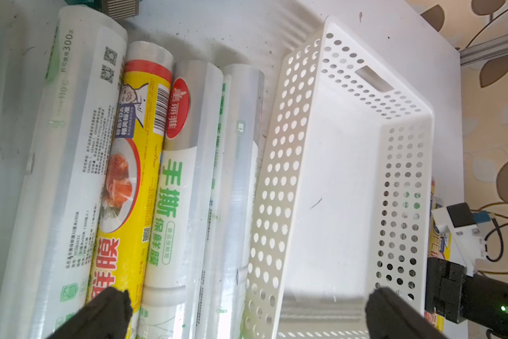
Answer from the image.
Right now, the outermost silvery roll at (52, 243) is 5.6 inches from the gripper tips.
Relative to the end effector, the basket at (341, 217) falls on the right.
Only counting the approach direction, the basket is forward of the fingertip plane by 9.3 inches.
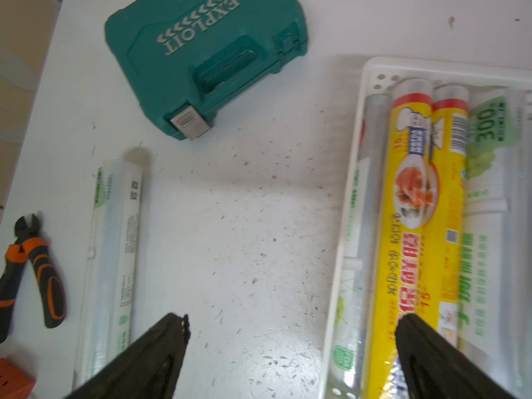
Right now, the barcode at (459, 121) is 9.8 inches from the gripper tips.
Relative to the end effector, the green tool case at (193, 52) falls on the left.
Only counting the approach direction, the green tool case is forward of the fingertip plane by 11.0 inches.
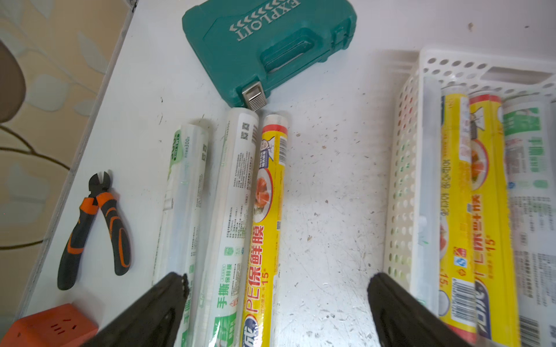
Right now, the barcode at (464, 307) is 9.9 inches from the gripper tips.
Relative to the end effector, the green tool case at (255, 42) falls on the left.
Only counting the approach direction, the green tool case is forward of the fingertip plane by 11.4 inches.
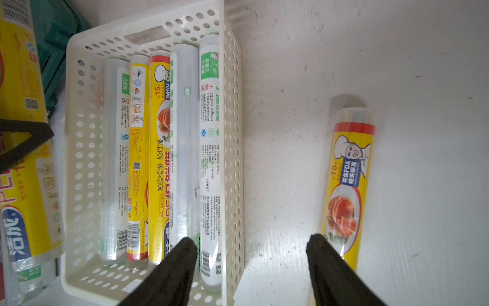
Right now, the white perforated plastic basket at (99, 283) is 11.2 inches from the gripper tips.
